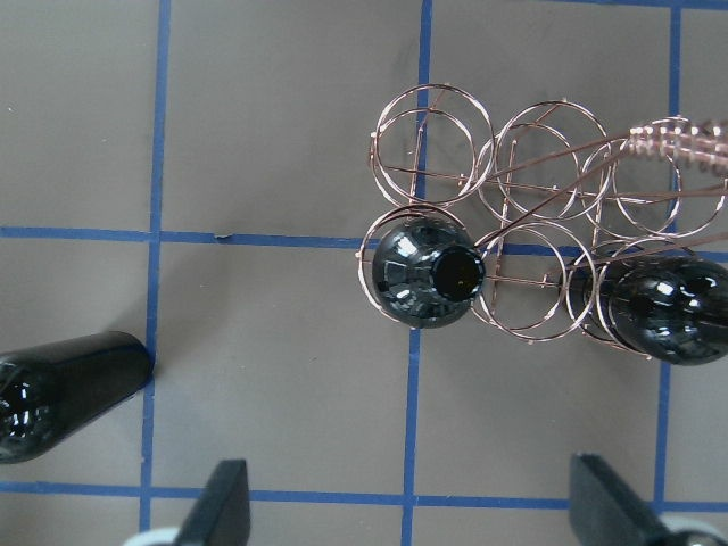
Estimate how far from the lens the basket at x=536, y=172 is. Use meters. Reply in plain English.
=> Depth: 0.488 m.
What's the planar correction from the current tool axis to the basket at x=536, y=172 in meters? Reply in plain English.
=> 0.144 m right and 0.121 m up, then it's aligned.
